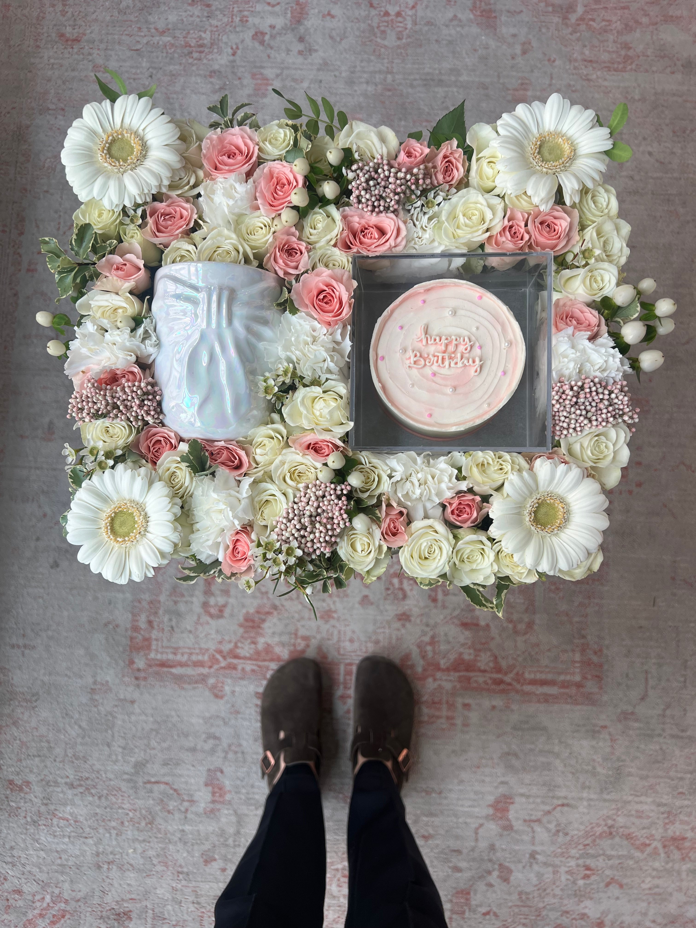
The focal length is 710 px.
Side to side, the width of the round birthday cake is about 11.8 centimeters.
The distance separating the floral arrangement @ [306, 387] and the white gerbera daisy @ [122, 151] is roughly 23.4 centimeters.
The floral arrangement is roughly 48.2 centimeters across.
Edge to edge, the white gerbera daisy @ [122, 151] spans 9.4 centimeters.
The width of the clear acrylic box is 15.5 centimeters.
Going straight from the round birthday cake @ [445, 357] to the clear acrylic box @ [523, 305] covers 8.3 centimeters.
